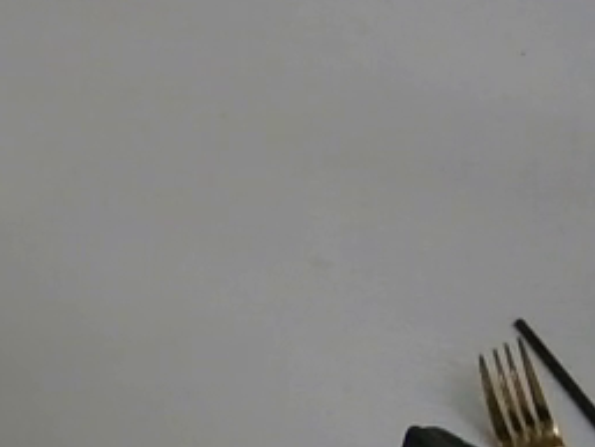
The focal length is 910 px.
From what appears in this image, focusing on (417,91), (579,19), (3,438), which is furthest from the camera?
(579,19)

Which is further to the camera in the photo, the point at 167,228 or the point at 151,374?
the point at 167,228

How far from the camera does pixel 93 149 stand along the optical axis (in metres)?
0.379

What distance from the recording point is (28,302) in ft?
1.097

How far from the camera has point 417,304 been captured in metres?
0.364

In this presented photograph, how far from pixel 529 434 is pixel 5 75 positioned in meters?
0.260

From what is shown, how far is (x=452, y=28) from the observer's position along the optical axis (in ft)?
1.482

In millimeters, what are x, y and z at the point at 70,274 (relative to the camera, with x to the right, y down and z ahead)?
(-88, 19, 344)

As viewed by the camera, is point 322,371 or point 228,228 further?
point 228,228

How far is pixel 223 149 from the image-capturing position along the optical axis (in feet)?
1.279

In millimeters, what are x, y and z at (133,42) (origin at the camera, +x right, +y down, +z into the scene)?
(-74, -81, 415)

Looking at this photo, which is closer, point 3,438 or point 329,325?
point 3,438

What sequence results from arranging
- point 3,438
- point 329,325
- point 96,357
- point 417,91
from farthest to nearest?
point 417,91, point 329,325, point 96,357, point 3,438

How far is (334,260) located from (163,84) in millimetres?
111

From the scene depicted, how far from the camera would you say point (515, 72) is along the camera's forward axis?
44.2 centimetres

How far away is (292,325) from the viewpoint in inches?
13.74

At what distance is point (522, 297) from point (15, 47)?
0.791 ft

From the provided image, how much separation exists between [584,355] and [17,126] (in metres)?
0.247

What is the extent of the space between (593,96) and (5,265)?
0.273 m

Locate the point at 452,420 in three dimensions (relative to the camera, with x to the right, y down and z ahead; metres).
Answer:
(0.057, 0.073, 0.339)

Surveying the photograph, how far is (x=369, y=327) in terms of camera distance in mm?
354

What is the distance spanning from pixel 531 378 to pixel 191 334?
0.126 meters

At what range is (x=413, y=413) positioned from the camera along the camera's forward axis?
1.108ft
